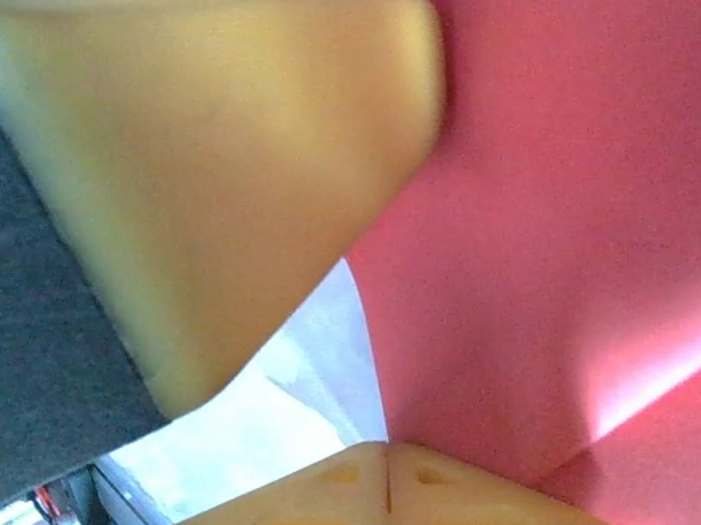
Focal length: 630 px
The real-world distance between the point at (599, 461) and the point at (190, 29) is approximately 0.058 m.
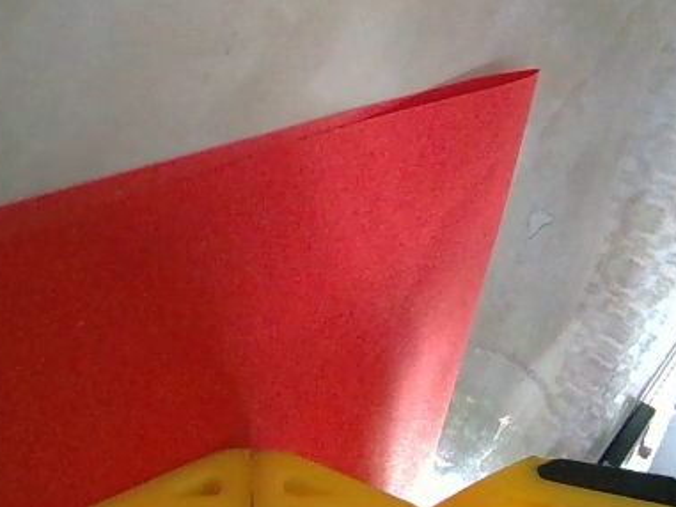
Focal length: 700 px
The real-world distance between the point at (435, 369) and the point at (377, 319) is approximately 0.033 m.
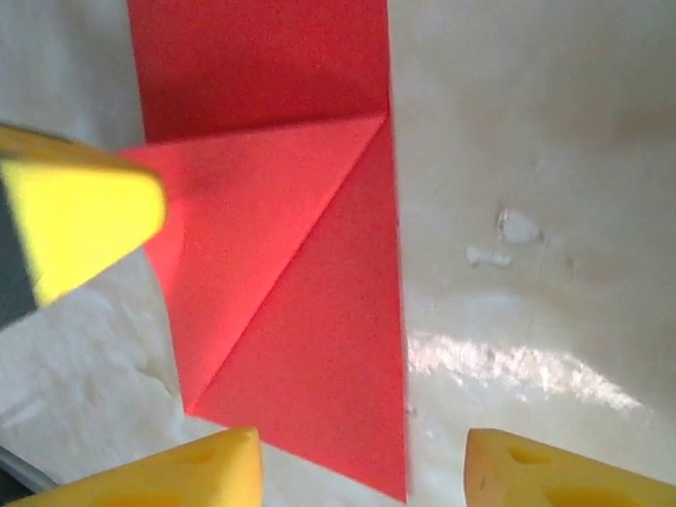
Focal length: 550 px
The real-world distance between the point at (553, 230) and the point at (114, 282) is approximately 0.178 m.
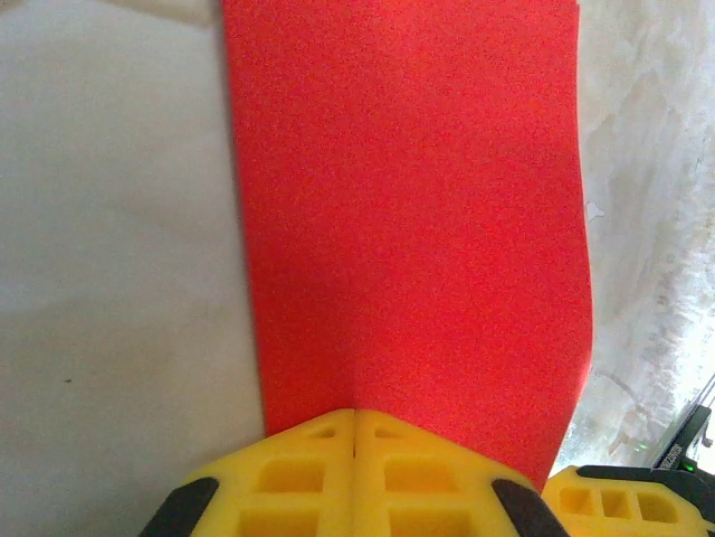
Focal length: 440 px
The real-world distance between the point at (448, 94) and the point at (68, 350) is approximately 0.079 m.
